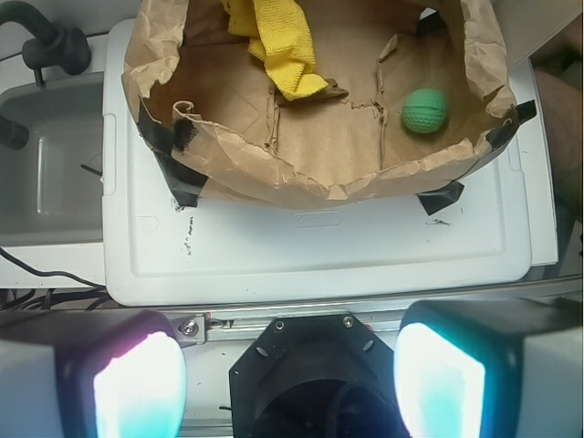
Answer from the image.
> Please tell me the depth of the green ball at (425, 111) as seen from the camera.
Approximately 25.1 cm
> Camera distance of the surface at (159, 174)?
Approximately 29.0 cm
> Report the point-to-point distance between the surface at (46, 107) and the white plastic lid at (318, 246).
Approximately 33.0 cm
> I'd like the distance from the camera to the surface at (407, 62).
Approximately 27.2 cm
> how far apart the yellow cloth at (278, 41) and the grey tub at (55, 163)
Approximately 26.7 cm
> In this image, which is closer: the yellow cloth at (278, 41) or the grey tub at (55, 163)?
The yellow cloth
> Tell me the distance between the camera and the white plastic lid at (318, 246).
Approximately 28.3 cm
